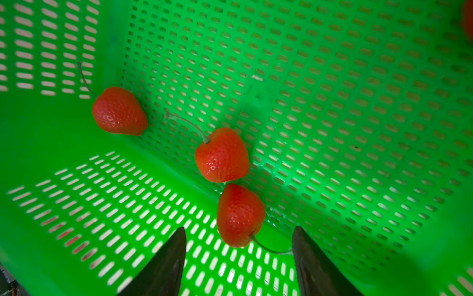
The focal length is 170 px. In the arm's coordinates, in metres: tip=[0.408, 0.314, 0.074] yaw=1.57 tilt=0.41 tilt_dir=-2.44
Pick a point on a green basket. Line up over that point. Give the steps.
Green basket: pixel (339, 83)
Where the gripper would land: (256, 190)
Gap right in the picture ≈ 0.061 m
Gap up in the picture ≈ 0.088 m
Picture right, in the arm's axes = (cos(yaw), sin(yaw)) = (cos(1.57), sin(1.57)) = (0.001, 1.000)
Picture up, in the arm's axes = (-sin(yaw), cos(yaw)) = (-1.000, 0.001)
Move = gap right * picture right + gap up * picture up = 0.061 * (0.001, 1.000) + 0.088 * (-1.000, 0.001) = (-0.088, 0.061) m
Target = tip + move = (0.408, 0.314) + (-0.088, 0.061) = (0.320, 0.375) m
Length of the move = sqrt((-0.088)^2 + 0.061^2) = 0.107 m
Lined up before the move (within 0.02 m)? 0.107 >= 0.02, so no
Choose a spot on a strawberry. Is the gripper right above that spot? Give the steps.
Strawberry: pixel (240, 212)
Where the gripper would land: (256, 190)
Gap right in the picture ≈ -0.011 m
Gap up in the picture ≈ -0.013 m
Picture right, in the arm's axes = (cos(yaw), sin(yaw)) = (cos(1.57), sin(1.57)) = (0.001, 1.000)
Picture up, in the arm's axes = (-sin(yaw), cos(yaw)) = (-1.000, 0.001)
Move = gap right * picture right + gap up * picture up = -0.011 * (0.001, 1.000) + (-0.013) * (-1.000, 0.001) = (0.013, -0.011) m
Target = tip + move = (0.408, 0.314) + (0.013, -0.011) = (0.421, 0.303) m
Length of the move = sqrt(0.013^2 + (-0.011)^2) = 0.017 m
Lined up (within 0.02 m)? 0.017 < 0.02, so yes
